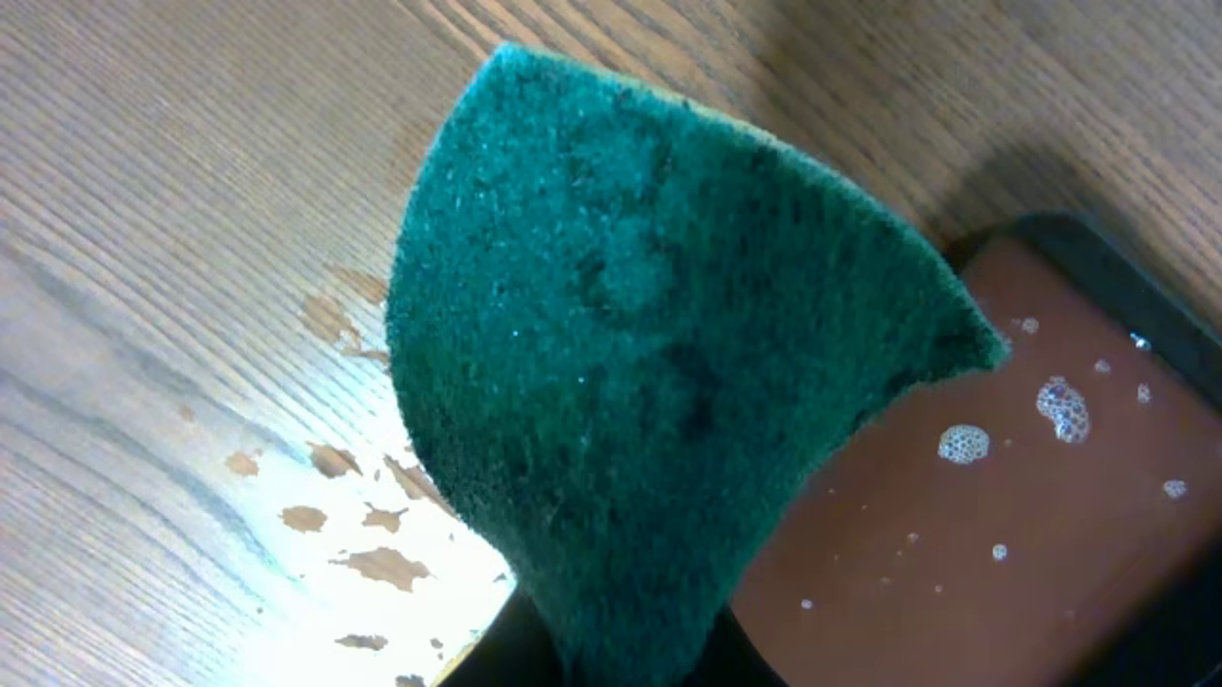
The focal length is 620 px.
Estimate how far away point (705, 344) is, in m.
0.065
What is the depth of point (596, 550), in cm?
6.5
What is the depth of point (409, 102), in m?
0.257
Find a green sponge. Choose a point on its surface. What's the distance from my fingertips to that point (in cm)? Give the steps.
Where the fingertips would meet: pixel (609, 564), depth ~ 9.5 cm
Green sponge: pixel (669, 308), depth ~ 6.4 cm
Ahead = object depth - fingertip depth = 6.4 - 9.5 = -3.1 cm
Right of the fingertips ~ 0.6 cm
Down from the fingertips ~ -3.7 cm
Straight-line distance = sqrt(ahead**2 + right**2 + down**2) = sqrt((-3.1)**2 + 0.6**2 + (-3.7)**2) = 4.9 cm
